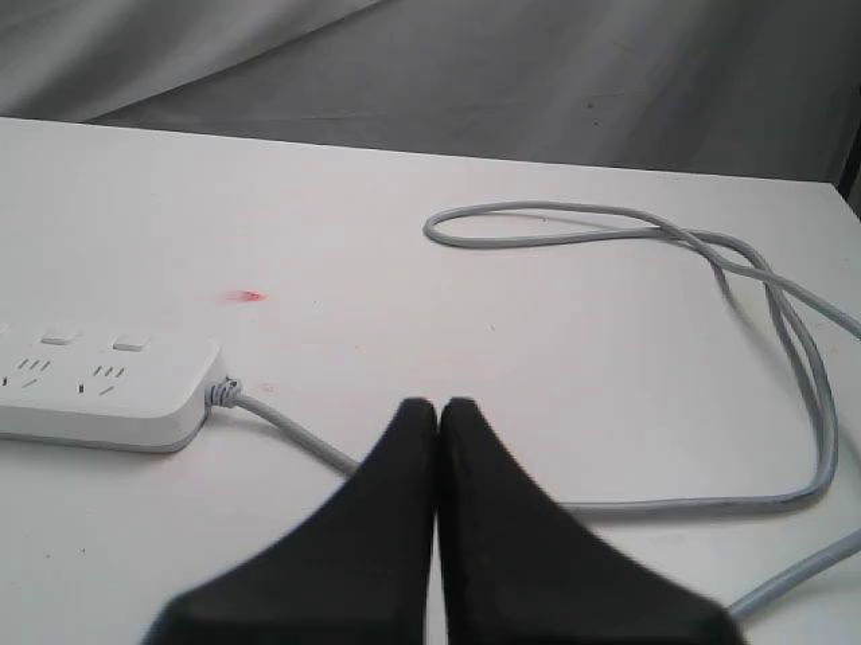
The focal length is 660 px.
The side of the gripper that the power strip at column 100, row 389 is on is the left.
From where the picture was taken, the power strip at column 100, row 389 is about 34cm away.
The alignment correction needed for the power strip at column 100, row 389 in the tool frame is 17cm to the left and 9cm down.
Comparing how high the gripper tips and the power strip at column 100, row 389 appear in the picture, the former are lower.
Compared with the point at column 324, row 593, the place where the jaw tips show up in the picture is higher.
